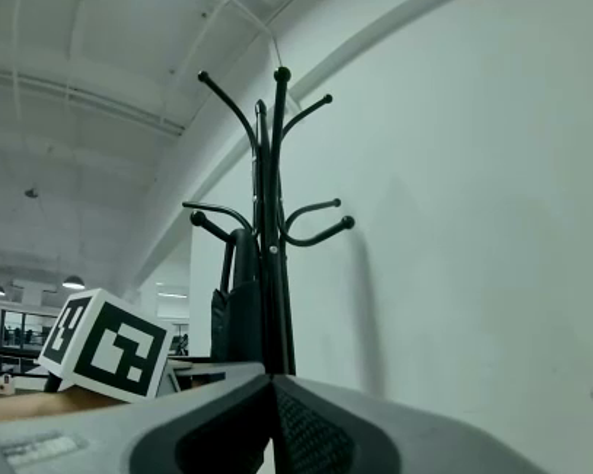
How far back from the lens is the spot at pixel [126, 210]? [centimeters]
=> 396.7 cm
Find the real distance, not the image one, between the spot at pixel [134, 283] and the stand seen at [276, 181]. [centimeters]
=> 479.8 cm
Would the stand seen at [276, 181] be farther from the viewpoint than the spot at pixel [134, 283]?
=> nope
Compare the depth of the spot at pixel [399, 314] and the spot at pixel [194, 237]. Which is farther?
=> the spot at pixel [194, 237]
